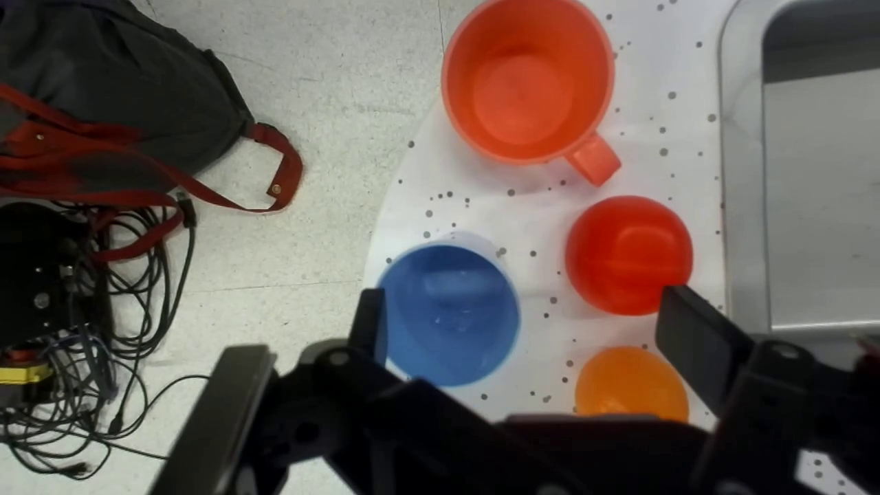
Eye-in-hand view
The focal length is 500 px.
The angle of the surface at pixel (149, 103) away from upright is 5 degrees.
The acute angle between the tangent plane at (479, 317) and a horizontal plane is 9 degrees.
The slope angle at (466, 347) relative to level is 28 degrees.
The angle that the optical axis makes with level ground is 78 degrees.
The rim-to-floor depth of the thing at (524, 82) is 38 millimetres.
